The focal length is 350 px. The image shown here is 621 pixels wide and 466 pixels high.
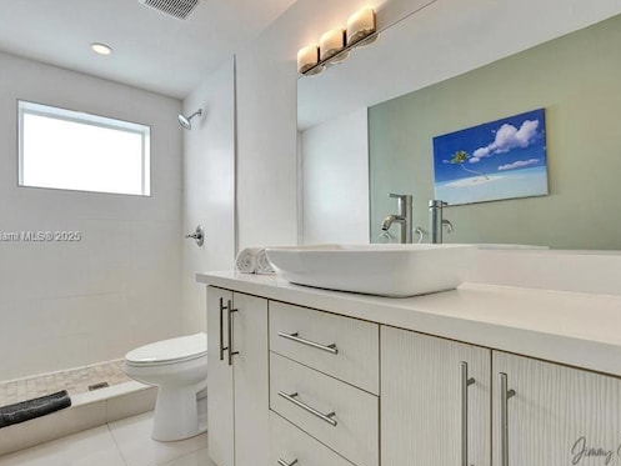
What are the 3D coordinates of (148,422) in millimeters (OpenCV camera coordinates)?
(-909, 1067, 1990)

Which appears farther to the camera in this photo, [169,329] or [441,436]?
[169,329]

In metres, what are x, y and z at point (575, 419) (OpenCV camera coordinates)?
(0.41, 0.29, 0.53)

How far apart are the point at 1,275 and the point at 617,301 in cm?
306

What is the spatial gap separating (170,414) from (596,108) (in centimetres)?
215

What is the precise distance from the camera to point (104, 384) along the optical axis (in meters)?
2.28

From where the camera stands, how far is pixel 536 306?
757mm

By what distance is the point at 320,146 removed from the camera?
1713 millimetres

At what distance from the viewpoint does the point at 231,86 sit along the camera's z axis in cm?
238

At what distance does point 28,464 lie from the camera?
1636 mm

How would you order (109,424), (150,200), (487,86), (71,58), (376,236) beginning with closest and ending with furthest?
(487,86)
(376,236)
(109,424)
(71,58)
(150,200)

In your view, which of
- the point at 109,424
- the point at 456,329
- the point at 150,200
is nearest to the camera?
the point at 456,329

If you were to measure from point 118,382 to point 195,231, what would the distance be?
116 centimetres

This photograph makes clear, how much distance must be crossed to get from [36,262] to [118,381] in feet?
3.18

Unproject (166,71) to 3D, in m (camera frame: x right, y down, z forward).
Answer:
(-1.03, -1.16, 2.57)

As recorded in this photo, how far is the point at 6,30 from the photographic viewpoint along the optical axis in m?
2.06

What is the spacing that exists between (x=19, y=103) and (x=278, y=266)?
2378 millimetres

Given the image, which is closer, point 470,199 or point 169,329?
point 470,199

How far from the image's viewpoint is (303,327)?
100 centimetres

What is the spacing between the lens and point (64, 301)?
8.15ft

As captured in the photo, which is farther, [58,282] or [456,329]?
[58,282]

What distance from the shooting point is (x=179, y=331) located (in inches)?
117

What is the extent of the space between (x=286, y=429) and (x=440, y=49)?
1389 millimetres
